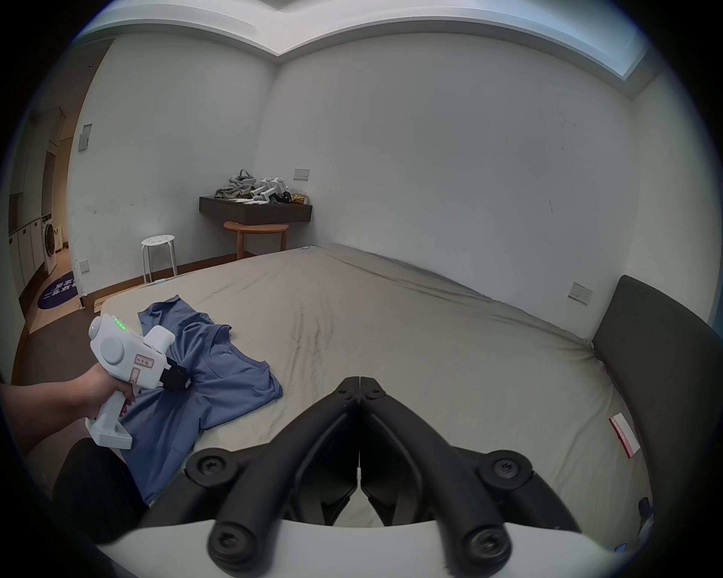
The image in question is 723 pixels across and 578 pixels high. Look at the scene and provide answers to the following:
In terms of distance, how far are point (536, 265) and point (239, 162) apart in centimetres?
258.7

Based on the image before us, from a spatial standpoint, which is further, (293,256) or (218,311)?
(293,256)

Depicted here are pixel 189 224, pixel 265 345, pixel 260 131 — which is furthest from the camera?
pixel 260 131

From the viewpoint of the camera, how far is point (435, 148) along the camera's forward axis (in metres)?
1.058

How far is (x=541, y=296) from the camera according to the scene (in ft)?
3.207

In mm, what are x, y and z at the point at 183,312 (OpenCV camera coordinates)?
(-526, 70, 486)

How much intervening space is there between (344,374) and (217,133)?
222.8cm

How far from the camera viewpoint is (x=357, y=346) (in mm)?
561

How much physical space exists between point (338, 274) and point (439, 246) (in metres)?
0.649

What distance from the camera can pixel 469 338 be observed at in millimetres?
694

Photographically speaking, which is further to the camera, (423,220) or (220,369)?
(423,220)

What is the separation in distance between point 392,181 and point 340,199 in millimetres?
410

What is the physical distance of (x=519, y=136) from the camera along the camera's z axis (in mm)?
785

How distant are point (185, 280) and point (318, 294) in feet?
1.820

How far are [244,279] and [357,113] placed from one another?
1371mm

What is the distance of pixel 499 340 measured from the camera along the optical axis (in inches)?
27.93

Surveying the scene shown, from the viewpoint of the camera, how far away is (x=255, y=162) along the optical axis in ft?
5.852

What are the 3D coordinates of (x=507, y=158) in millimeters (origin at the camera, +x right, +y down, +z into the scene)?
(822, -739, 874)

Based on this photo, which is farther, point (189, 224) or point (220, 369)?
point (189, 224)

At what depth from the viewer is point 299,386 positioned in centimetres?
40.2

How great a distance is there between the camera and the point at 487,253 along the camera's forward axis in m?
1.096

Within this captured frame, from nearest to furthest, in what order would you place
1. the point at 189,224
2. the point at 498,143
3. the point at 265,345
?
the point at 265,345 < the point at 498,143 < the point at 189,224

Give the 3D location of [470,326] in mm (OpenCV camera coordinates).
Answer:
(436, 150, 773)
